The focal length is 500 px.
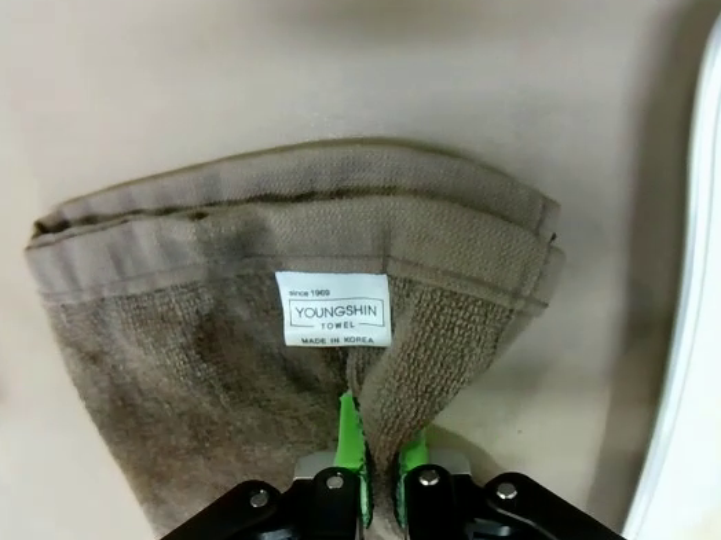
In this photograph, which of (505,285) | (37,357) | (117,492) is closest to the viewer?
(505,285)

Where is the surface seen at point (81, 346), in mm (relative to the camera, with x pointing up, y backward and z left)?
(-24, -138, 86)

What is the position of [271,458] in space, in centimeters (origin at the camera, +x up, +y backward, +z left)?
(-6.0, -15.1, 2.8)

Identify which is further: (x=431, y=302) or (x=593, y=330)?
(x=593, y=330)

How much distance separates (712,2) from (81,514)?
0.325 m

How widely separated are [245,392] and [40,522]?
0.187 metres

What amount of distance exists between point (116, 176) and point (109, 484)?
13.7 cm

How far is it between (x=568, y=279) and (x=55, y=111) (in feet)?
0.535

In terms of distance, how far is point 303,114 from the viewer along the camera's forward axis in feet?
0.417

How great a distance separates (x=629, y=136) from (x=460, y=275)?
63 millimetres

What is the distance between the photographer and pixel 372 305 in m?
0.127

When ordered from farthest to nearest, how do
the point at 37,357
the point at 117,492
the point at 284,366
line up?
1. the point at 117,492
2. the point at 37,357
3. the point at 284,366

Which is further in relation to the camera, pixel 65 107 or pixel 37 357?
pixel 37 357

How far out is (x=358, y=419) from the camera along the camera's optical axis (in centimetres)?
12.5

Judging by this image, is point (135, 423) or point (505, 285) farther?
point (135, 423)

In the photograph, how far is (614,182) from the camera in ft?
0.416

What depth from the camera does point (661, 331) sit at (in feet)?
0.468

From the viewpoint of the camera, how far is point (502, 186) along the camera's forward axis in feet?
0.409

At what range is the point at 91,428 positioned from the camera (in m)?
0.176

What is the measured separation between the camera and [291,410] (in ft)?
0.470

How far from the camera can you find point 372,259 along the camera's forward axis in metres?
0.124

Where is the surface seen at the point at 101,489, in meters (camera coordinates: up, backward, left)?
(-0.099, -0.190, 0.117)

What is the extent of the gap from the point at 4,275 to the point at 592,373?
0.209m
